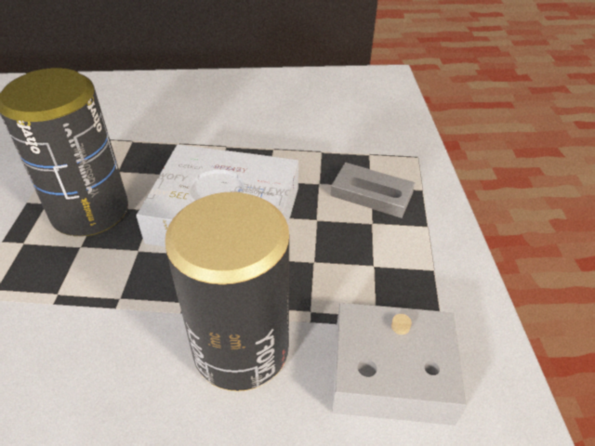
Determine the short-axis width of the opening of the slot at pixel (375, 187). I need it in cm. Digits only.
1.2
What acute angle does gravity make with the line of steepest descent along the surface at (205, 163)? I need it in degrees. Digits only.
90
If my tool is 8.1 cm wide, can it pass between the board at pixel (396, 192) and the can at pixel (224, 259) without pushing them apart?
yes
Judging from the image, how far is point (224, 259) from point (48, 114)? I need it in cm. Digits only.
18.3
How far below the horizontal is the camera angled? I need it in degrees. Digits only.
46
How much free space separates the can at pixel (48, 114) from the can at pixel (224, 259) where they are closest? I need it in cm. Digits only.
13.0
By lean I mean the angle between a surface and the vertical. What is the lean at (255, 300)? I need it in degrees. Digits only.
0
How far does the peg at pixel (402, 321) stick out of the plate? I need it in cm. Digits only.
0.6
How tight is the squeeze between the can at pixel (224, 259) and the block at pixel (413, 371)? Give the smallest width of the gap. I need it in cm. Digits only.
3.2
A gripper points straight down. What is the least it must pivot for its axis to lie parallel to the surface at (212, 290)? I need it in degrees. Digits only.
0
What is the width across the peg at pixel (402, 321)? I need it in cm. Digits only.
1.2
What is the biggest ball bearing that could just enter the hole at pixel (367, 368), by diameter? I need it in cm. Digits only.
1.2
